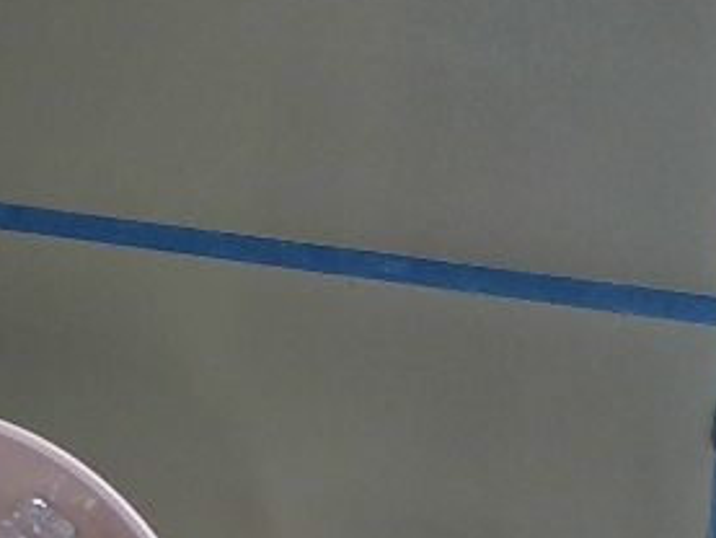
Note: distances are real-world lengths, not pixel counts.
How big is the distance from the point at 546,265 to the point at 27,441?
7.50 inches

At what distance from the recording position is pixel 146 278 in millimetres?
431

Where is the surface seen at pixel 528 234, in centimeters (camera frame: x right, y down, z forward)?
(6.1, -1.2, 42.4)

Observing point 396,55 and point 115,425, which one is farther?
point 396,55

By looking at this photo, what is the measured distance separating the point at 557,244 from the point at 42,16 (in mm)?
215

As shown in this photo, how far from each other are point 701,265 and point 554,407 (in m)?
0.072

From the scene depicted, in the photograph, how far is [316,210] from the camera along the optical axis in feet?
1.419

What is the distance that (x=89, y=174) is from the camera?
443mm

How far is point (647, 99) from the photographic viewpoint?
1.423 feet

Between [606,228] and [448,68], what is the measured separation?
0.084m

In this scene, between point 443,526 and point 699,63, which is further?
point 699,63

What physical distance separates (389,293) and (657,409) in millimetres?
100

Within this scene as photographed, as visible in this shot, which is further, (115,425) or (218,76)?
(218,76)

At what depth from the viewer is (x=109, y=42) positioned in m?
0.456

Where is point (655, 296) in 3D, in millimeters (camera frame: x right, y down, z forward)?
(103, 9, 415)

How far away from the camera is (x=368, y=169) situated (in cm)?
43.5

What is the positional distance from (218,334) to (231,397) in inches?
0.90

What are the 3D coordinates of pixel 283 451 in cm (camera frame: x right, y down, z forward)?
(-2.6, 6.3, 41.1)

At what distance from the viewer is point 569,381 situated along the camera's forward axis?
40.9 centimetres

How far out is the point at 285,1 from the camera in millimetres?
455

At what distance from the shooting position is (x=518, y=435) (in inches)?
15.97
